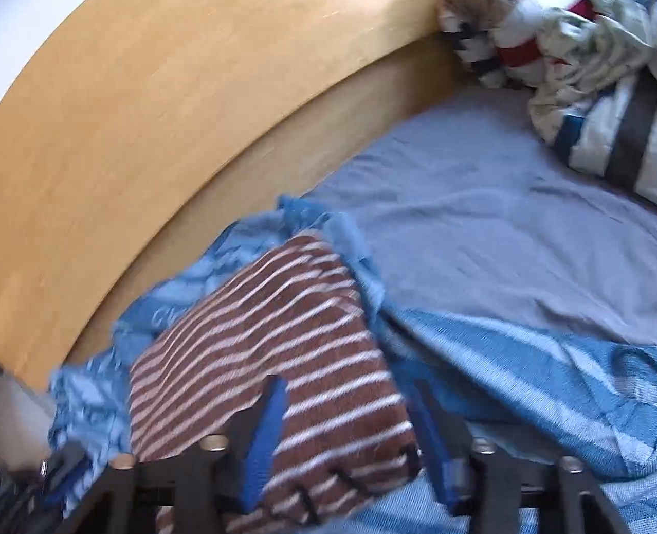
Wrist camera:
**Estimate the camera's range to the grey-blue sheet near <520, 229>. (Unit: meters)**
0.218

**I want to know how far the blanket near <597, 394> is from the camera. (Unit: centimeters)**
11.5

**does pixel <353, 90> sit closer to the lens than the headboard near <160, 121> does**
No

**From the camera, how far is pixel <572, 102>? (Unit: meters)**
0.213

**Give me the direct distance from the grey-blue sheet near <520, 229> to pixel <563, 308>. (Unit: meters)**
0.079

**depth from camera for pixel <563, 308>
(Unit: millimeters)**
161

